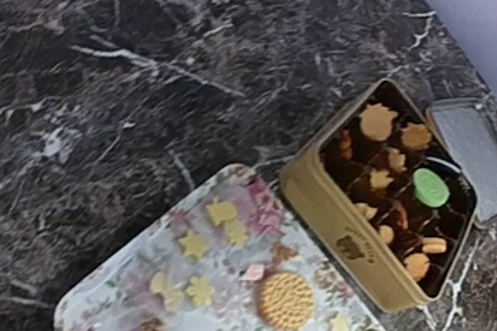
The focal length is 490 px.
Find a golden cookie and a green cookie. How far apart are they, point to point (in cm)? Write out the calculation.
Golden cookie: pixel (286, 294), depth ≈ 37.4 cm
Green cookie: pixel (432, 188), depth ≈ 46.8 cm
Offset in the image plane ≈ 17.4 cm
Depth offset = 46.8 − 37.4 = 9.4 cm
Distance = √(offset in the image plane² + depth offset²) = √(17.4² + 9.4²) = 19.8 cm
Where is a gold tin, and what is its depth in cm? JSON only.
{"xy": [312, 191], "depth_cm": 41.4}
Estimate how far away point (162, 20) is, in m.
0.45
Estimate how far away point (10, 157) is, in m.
0.32
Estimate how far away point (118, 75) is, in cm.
39.9
